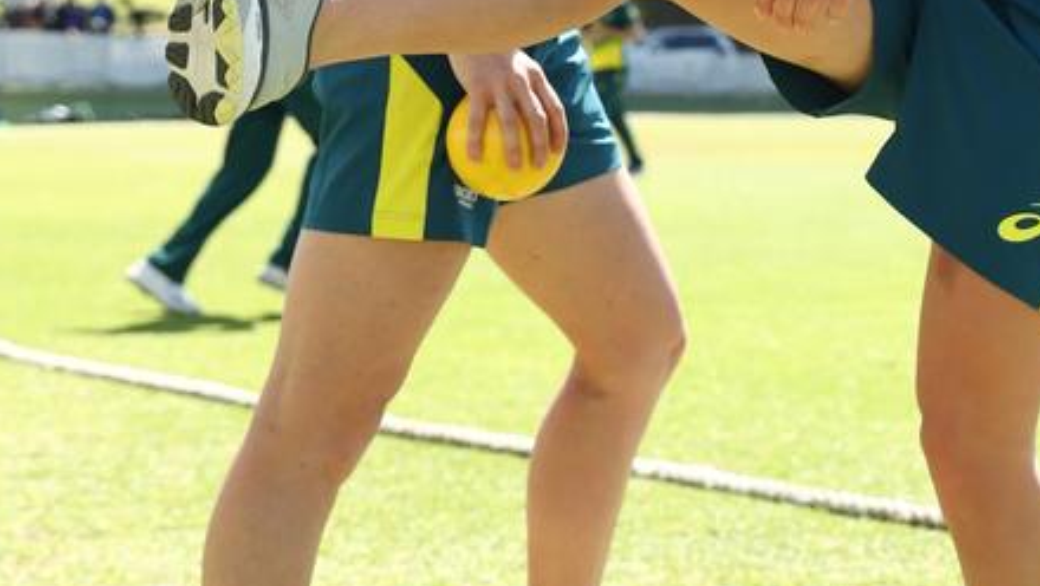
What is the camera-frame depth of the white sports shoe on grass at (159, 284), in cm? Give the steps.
Edges: (131, 266), (198, 316)
Actual span across the line of sight ≈ 35.7 cm
Apparent span = √((198 − 131)² + (316 − 266)²) = 84 px
Focal length ≈ 2340 px
Depth = focal length × actual span / apparent span = 2340 × 35.7 / 84 = 994.5 cm
